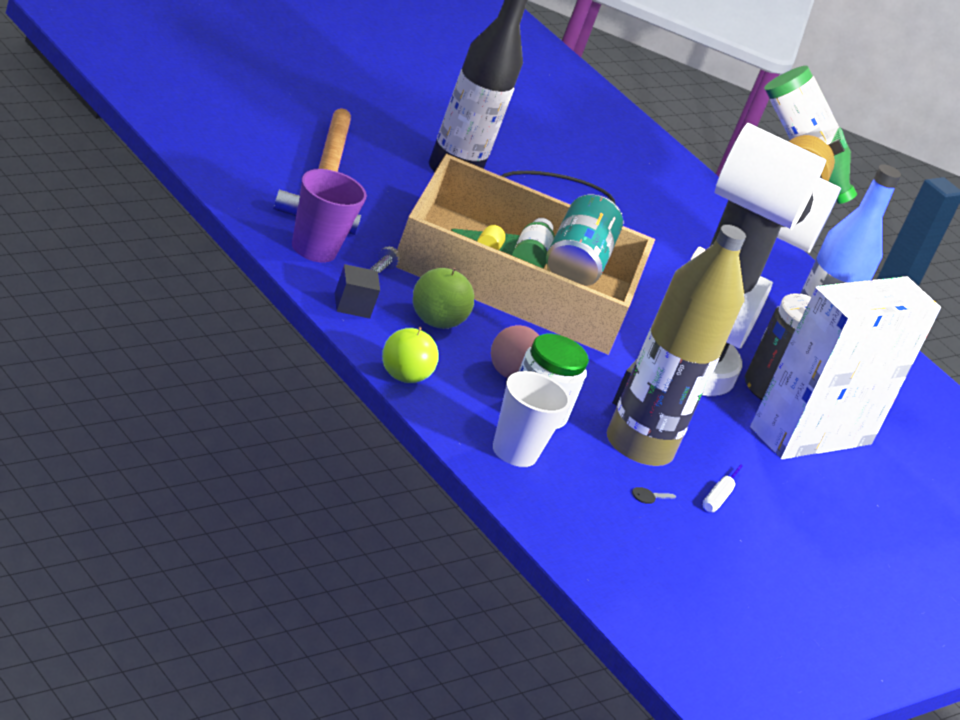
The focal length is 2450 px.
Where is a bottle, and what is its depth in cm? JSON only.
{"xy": [535, 242], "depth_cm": 311.7}
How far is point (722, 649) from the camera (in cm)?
269.0
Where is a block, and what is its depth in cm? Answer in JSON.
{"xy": [357, 291], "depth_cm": 299.0}
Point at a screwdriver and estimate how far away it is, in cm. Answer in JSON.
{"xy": [720, 492], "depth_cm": 291.1}
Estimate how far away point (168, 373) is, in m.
3.951
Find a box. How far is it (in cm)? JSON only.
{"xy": [844, 366], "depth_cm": 299.8}
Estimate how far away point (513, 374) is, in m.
2.843
